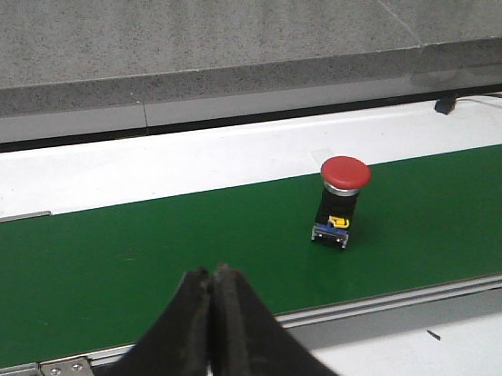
Q: How wide is the red button seen at (343, 172) from the gripper's point of view in mm? No need to be exact.
A: 37 mm.
Q: How far is the red button seen at (343, 172) from where the picture was taken in mm? No need to be exact.
A: 354 mm.
